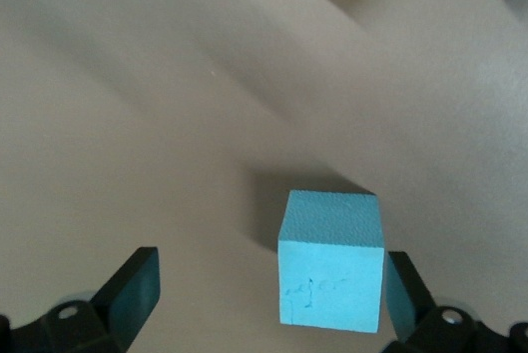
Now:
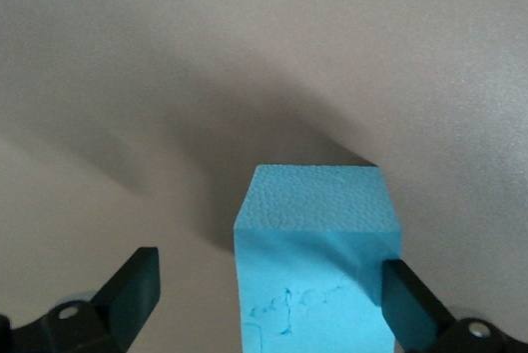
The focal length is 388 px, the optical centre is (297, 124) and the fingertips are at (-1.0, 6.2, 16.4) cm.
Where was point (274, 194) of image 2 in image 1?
[303, 215]
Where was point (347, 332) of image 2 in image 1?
[349, 308]
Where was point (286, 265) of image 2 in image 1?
[310, 264]
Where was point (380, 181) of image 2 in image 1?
[376, 208]
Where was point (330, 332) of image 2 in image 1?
[338, 307]
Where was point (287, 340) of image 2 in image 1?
[310, 311]
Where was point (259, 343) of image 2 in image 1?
[290, 312]
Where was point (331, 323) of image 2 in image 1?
[339, 301]
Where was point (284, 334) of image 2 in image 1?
[308, 307]
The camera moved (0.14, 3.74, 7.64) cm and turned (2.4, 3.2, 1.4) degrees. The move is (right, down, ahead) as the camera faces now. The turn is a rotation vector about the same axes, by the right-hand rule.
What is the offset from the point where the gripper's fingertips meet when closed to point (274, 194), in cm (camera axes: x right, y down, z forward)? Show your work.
In image 1: (303, 215)
Lens distortion: small
Corrected for the turn = (303, 215) rotated by (-2.4, -3.2, -1.4) degrees = (284, 232)
Disparity in y = 232 - 194 = 38 px
Pixels from centre = 232 - 124 = 108 px
Depth = (focal length * move down - pixels from centre * move ahead) / disparity = (388 * 3.74 - 108 * 7.64) / 38 = (1451.12 - 825.12) / 38 = 626 / 38 = 16.5 cm
Right of the camera = (x - centre x) * depth / focal length = (274 - 297) * 16.5 / 388 = -1.0 cm
Down from the camera = (y - centre y) * depth / focal length = (194 - 124) * 16.5 / 388 = 3.0 cm
Offset = (right, down, depth) - fingertips = (-1.0, 3.0, 16.5) - (-1.0, 6.2, 16.4) = (0.0, -3.2, 0.1) cm
Between the fingers? no
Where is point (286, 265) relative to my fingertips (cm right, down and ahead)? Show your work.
In image 1: (310, 264)
Lens distortion: small
Corrected for the turn = (310, 264) rotated by (-2.4, -3.2, -1.4) degrees = (292, 282)
Disparity in y = 282 - 265 = 17 px
Pixels from centre = 282 - 124 = 158 px
Depth = (focal length * move down - pixels from centre * move ahead) / disparity = (388 * 3.74 - 158 * 7.64) / 17 = (1451.12 - 1207.12) / 17 = 244 / 17 = 14.4 cm
Right of the camera = (x - centre x) * depth / focal length = (286 - 297) * 14.4 / 388 = -0.4 cm
Down from the camera = (y - centre y) * depth / focal length = (265 - 124) * 14.4 / 388 = 5.2 cm
Offset = (right, down, depth) - fingertips = (-0.4, 5.2, 14.4) - (-1.0, 6.2, 16.4) = (0.6, -1.0, -2.0) cm
Between the fingers? maybe
